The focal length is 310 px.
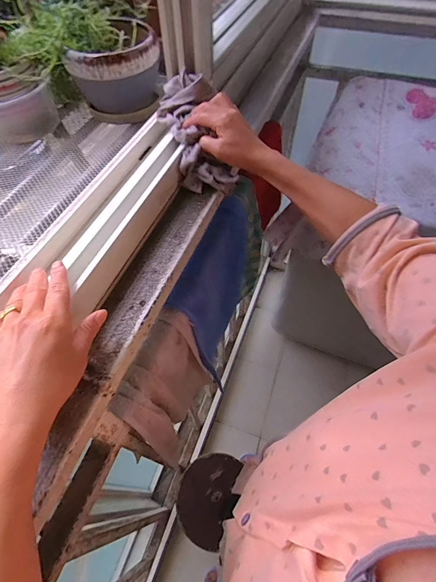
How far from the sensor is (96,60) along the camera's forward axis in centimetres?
50.9

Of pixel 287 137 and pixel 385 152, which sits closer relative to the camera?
pixel 385 152

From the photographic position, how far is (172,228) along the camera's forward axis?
1.325 feet

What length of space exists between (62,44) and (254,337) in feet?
4.025

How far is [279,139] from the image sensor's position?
2.591 feet

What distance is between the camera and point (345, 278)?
16.37 inches

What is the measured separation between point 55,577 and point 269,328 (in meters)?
1.222

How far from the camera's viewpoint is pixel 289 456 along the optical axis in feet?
1.039

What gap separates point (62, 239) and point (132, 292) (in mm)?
115

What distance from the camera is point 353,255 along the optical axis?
38.9 centimetres

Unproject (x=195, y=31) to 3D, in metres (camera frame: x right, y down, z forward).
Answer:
(-0.030, -0.344, 0.412)

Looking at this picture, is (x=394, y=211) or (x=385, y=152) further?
(x=385, y=152)

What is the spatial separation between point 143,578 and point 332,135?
1369mm

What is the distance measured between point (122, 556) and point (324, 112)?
1.628 m

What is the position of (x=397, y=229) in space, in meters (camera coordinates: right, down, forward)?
(0.208, -0.072, 0.363)

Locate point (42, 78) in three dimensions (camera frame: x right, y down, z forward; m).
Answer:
(-0.296, -0.359, 0.519)

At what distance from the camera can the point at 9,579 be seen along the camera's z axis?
0.590ft

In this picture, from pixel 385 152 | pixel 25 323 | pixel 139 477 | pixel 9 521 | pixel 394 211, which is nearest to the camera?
pixel 9 521

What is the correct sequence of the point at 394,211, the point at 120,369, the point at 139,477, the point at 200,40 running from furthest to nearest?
1. the point at 139,477
2. the point at 200,40
3. the point at 394,211
4. the point at 120,369

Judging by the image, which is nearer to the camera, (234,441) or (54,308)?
(54,308)

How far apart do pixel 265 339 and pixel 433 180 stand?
90.4cm

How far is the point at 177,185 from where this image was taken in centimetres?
43.8

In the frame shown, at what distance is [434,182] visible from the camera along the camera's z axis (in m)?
0.772
